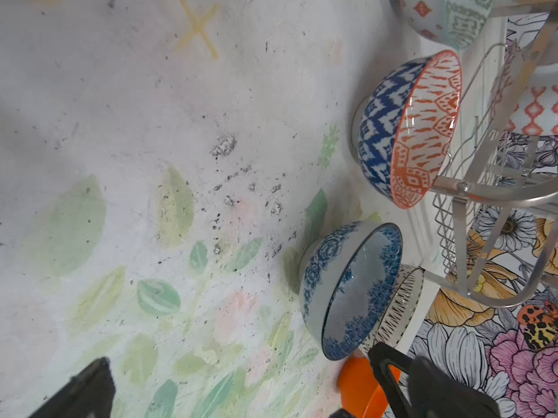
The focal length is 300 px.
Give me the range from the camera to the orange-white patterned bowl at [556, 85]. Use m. 0.309 m
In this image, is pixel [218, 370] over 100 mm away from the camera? yes
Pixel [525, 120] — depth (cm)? 33.6 cm
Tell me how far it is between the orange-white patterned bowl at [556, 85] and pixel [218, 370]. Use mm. 400 mm
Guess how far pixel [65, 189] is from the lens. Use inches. 5.0 in
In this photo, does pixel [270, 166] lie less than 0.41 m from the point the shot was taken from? yes
